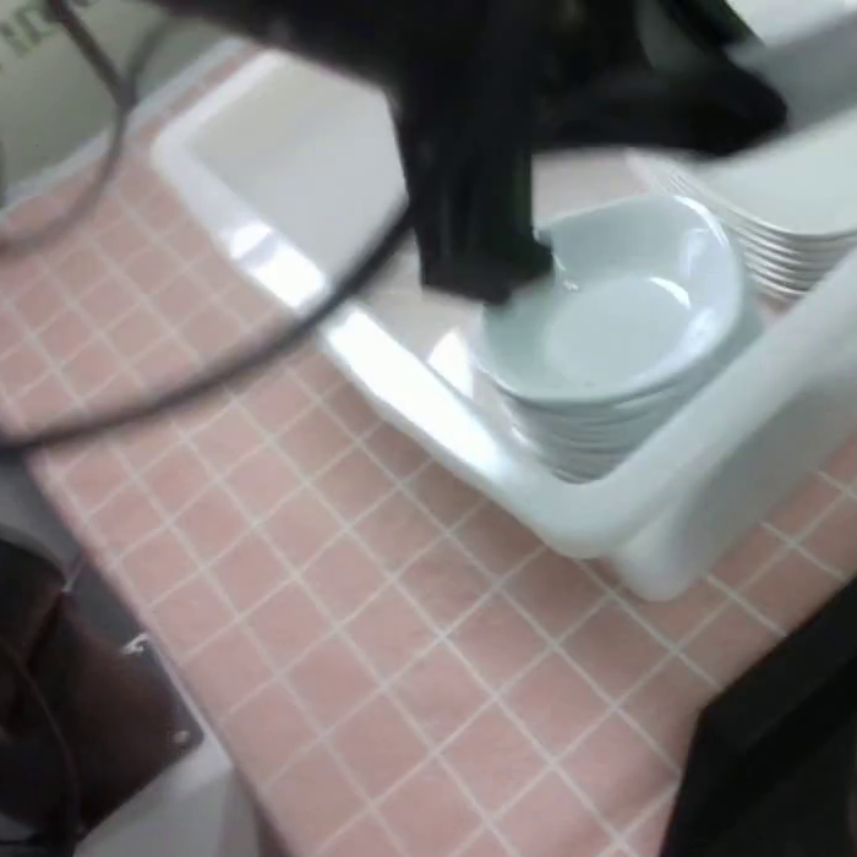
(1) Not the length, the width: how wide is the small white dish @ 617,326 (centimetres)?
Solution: 12.2 cm
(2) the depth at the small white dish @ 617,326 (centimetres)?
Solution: 49.3 cm
